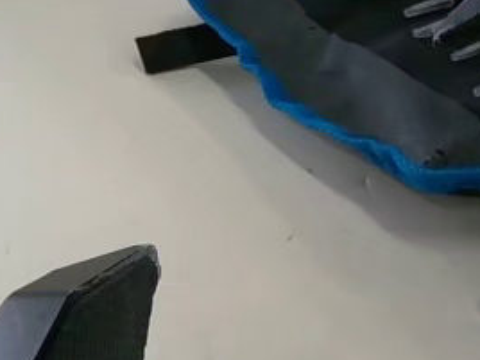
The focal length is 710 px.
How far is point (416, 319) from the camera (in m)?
0.18
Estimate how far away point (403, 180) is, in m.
0.21
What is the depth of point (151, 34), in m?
0.26
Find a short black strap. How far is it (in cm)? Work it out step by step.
Position in the image: (176, 49)
Endpoints: (141, 57), (221, 37)
Apparent span = sqrt((221 - 141)^2 + (57 - 37)^2) = 82 px
Physical span: about 3.0 cm
Distance from the camera = focal length * physical span / apparent span = 710 * 3.0 / 82 = 26.0 cm
